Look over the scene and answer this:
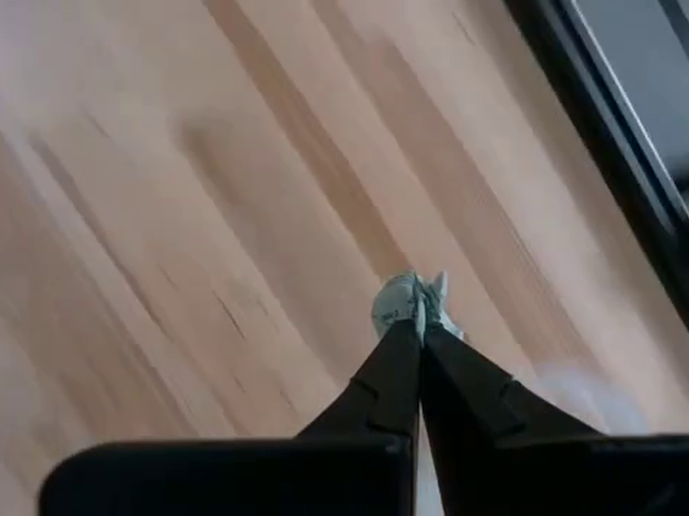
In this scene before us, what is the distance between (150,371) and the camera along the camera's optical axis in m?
0.195

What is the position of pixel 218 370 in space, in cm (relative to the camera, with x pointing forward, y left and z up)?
(20.0, 5.3, -4.8)

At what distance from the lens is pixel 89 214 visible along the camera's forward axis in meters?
0.195

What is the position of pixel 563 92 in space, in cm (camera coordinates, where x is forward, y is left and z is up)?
(24.2, -11.8, 8.9)

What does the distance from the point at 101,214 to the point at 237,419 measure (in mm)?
102

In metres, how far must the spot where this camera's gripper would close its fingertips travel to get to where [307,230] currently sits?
0.115

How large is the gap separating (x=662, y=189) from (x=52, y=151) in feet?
0.954

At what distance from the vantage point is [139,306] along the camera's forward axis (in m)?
0.196

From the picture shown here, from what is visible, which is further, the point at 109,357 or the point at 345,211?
the point at 345,211

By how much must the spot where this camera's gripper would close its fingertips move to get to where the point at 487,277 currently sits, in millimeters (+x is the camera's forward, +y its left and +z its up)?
(121, -53, 9)

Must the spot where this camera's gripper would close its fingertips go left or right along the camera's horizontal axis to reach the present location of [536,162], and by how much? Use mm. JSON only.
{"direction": "right", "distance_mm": 83}

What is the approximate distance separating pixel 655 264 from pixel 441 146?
0.467 feet

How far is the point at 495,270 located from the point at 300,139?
11.5cm

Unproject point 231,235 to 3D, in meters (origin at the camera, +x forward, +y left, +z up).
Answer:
(0.206, 0.048, 0.010)

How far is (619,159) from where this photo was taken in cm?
23.6

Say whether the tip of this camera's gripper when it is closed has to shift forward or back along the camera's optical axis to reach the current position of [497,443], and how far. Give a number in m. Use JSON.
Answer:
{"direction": "back", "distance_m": 0.052}

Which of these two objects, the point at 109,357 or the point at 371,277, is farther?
the point at 371,277

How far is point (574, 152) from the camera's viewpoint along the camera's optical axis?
0.804 ft

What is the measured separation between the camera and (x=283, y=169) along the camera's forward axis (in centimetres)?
21.2

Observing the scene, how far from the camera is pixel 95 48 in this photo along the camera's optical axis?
19.9 cm

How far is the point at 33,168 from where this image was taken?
192mm

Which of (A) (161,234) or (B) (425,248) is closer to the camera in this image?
(A) (161,234)

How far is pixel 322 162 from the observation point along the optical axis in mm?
216

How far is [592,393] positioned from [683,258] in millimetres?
90

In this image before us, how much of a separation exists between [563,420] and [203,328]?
16.6 centimetres
